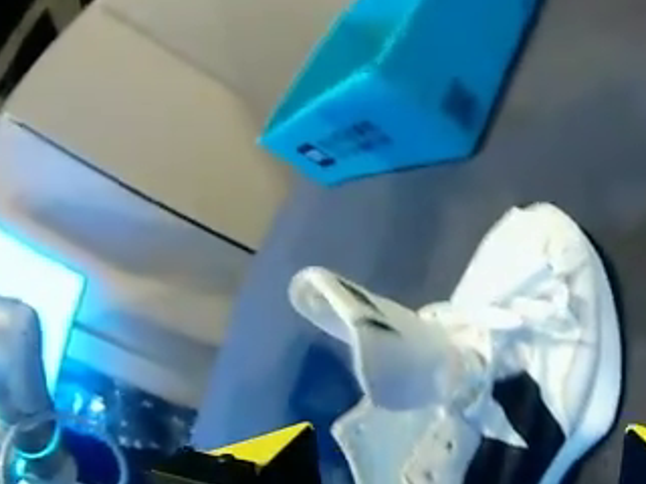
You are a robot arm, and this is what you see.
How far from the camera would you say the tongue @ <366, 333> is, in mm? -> 146 mm
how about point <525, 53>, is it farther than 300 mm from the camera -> Yep
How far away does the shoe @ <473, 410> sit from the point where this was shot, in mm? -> 174 mm
